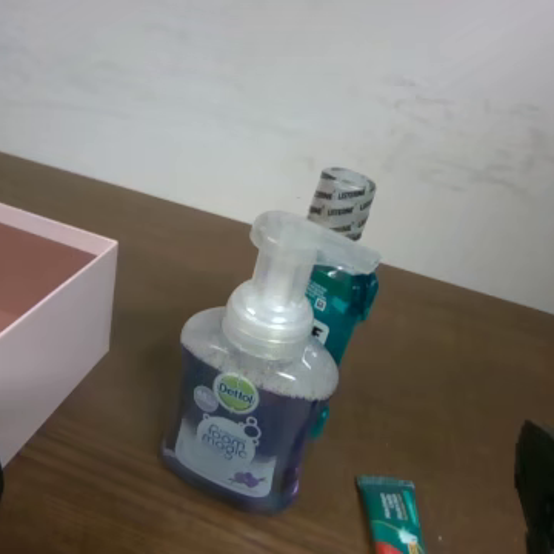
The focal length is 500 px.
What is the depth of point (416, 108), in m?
0.547
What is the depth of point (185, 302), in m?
0.454
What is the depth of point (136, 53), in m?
0.592
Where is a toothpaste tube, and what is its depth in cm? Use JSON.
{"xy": [385, 493], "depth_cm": 29.9}
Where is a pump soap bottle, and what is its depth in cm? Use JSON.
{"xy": [262, 376], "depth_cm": 23.7}
